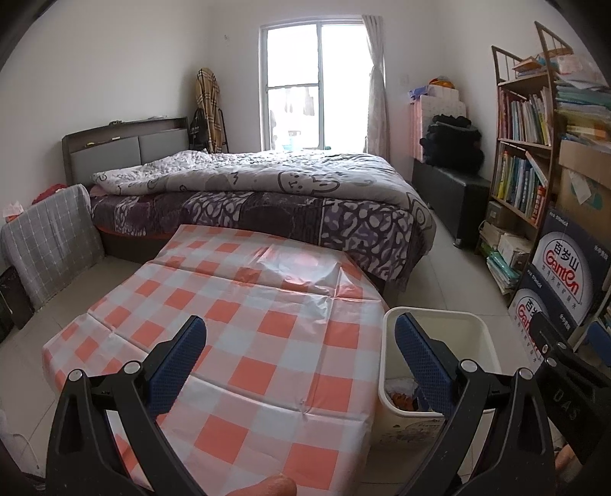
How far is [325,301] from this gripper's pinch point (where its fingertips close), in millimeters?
324

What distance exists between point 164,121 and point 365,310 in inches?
101.15

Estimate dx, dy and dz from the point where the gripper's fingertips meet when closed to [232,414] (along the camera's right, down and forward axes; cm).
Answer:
(-8.9, 17.5, 11.4)

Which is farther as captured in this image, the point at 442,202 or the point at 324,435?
the point at 442,202

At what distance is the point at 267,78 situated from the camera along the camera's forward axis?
89.04 inches

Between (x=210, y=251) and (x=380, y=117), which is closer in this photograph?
(x=210, y=251)

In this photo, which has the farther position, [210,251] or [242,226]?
[242,226]

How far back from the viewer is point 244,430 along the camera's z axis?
8.83 inches

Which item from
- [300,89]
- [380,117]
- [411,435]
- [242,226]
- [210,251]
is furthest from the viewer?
[300,89]

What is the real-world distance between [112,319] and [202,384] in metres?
0.28

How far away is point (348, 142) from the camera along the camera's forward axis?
8.070 feet

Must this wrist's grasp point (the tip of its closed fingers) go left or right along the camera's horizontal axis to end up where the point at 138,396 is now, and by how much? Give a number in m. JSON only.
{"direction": "left", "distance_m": 0.050}

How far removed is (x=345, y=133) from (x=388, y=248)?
2276 millimetres

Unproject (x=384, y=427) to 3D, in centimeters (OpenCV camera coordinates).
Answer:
(13.7, 28.3, 28.8)

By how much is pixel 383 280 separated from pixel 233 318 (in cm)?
45.3

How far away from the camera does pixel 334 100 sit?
224.7 centimetres

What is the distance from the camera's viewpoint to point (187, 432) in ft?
0.69

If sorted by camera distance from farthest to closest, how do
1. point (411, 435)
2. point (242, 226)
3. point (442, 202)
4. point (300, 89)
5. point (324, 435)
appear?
point (300, 89) > point (442, 202) > point (242, 226) > point (411, 435) > point (324, 435)

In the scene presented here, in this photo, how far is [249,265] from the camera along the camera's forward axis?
0.55 meters

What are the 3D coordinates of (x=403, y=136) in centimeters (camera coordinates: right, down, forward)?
(110.9, -126.1, 214.6)

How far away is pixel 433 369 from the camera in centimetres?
7.1

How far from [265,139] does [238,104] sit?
1.969 ft

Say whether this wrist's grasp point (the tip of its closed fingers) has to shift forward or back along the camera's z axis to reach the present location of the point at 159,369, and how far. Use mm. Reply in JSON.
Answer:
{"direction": "back", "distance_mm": 64}

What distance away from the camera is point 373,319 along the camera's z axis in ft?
1.30

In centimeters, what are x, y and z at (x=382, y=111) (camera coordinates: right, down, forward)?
(85.4, -147.2, 202.3)

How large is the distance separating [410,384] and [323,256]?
0.40 meters

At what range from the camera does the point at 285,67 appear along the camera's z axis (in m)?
2.16
